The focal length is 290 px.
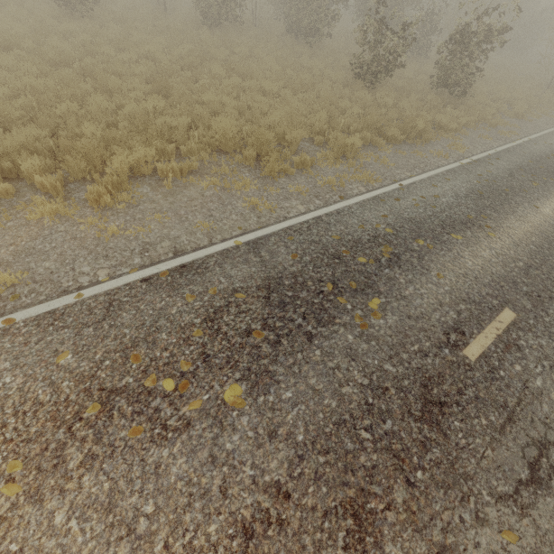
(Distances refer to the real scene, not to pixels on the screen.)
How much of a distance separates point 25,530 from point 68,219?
443cm

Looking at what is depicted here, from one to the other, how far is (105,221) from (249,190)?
2.95 m

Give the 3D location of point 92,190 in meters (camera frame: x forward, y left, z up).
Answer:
(5.37, 3.43, 1.61)

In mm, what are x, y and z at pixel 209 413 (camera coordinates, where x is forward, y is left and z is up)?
(3099, 715, -1451)

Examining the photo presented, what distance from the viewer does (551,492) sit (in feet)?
10.0

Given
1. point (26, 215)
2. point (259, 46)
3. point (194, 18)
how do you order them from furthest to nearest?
point (194, 18)
point (259, 46)
point (26, 215)

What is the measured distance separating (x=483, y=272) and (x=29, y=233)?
7.94m

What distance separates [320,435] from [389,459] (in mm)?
743

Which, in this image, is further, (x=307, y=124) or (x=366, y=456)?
(x=307, y=124)

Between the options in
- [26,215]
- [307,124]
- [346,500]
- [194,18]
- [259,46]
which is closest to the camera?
[346,500]

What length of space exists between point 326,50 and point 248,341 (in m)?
20.1

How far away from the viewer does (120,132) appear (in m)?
7.12

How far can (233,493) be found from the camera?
267cm

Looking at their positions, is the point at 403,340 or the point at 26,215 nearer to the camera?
the point at 403,340

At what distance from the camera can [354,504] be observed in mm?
2742

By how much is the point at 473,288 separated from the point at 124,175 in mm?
6911

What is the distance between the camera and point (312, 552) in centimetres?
248

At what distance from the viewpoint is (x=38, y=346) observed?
338 cm

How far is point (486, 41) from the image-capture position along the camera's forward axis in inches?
478

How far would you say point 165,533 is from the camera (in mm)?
2440

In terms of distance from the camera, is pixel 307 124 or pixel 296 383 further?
pixel 307 124

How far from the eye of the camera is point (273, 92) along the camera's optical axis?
10.7 metres
